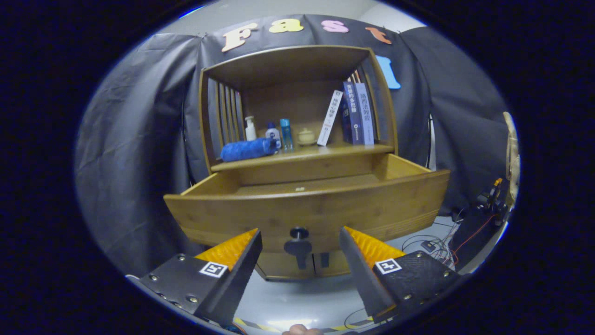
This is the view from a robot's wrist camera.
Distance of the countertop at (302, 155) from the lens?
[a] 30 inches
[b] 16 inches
b
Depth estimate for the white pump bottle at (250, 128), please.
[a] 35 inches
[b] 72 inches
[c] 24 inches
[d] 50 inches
c
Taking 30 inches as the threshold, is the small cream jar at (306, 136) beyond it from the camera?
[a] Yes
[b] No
b
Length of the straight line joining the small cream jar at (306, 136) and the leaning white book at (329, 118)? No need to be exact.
5 inches
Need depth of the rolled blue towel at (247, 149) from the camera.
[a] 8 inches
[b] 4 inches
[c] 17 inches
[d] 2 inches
c
